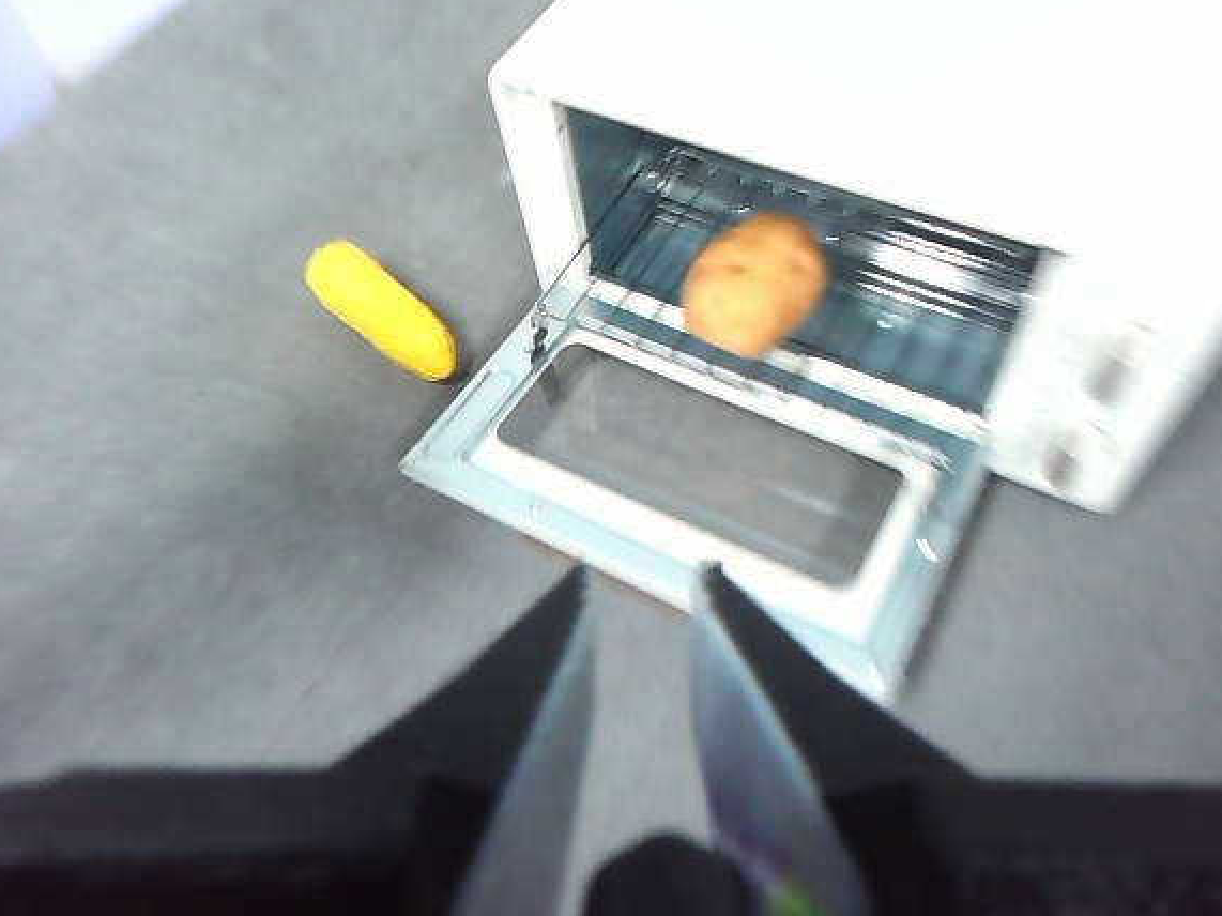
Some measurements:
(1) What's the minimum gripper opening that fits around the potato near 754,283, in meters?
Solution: Somewhere near 0.079 meters.
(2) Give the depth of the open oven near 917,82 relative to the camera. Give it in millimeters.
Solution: 454 millimeters or so.
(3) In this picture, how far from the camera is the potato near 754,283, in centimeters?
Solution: Close to 48.2 centimeters.
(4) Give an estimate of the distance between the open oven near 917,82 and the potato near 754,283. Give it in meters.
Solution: Approximately 0.120 meters.
